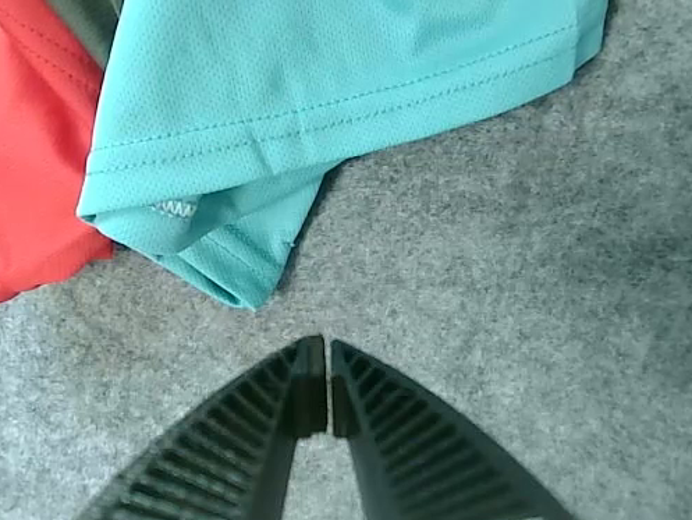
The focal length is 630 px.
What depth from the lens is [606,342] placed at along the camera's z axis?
0.655 feet

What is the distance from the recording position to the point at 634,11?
0.641 ft

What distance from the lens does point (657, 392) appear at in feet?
0.643

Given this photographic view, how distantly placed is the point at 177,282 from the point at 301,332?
0.053 meters

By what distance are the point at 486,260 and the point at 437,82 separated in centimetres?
6.3

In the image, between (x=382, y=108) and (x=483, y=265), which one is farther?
(x=483, y=265)

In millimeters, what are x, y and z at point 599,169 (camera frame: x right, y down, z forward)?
(81, -29, 199)

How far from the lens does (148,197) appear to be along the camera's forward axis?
0.167 m

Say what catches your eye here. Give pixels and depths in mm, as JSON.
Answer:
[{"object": "red shirt", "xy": [9, 148], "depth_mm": 204}]

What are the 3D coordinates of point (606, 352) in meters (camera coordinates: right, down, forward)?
(0.083, 0.029, 0.200)

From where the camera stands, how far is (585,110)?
200mm

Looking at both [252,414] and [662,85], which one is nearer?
[252,414]

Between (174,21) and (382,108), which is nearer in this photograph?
(174,21)

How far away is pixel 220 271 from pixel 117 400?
8.2cm

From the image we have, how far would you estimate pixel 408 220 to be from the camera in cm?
21.7

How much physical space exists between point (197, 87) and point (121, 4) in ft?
0.112

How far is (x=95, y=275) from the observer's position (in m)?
0.252

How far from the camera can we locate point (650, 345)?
7.72 inches
